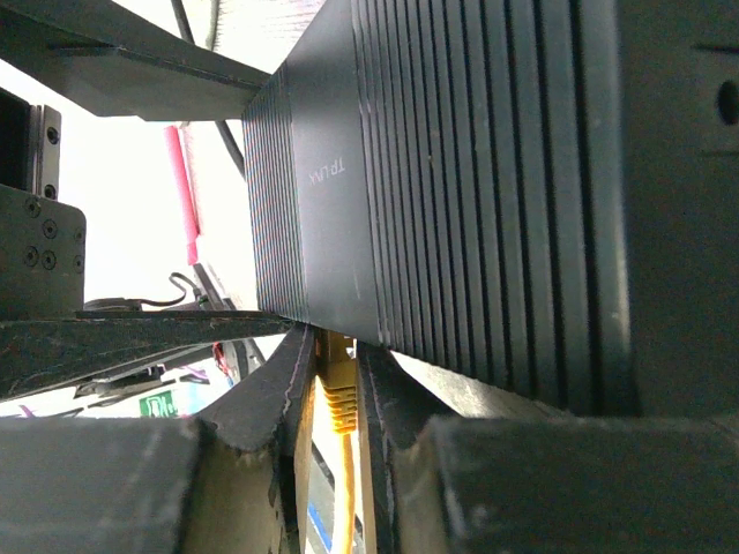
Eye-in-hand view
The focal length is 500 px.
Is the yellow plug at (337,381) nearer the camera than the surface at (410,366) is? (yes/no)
Yes
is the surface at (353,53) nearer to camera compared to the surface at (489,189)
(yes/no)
No
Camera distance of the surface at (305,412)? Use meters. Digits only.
0.092
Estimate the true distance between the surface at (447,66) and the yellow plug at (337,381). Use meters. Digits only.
0.088
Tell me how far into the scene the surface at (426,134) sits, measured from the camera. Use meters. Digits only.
0.070
